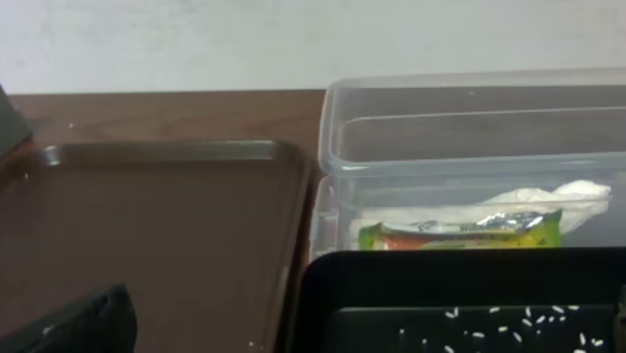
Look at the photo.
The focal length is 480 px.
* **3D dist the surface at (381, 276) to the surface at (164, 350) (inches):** 5
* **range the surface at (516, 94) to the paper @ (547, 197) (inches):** 4
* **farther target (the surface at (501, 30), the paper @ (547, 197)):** surface at (501, 30)
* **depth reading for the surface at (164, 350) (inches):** 12
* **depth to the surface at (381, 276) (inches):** 12
